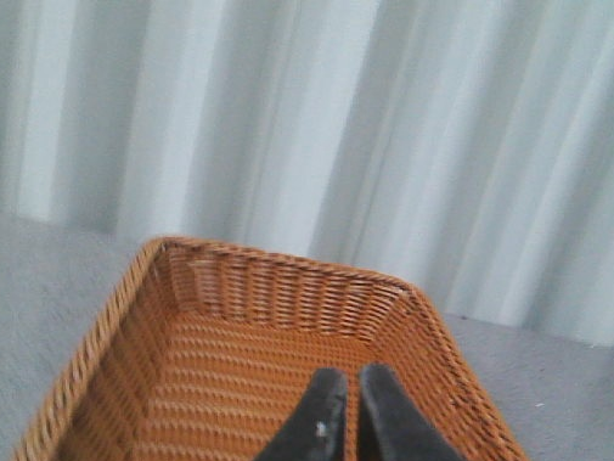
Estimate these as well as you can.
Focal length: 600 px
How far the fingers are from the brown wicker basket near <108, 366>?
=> 242 millimeters
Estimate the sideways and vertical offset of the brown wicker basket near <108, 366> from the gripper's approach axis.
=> left 126 millimeters, then down 90 millimeters
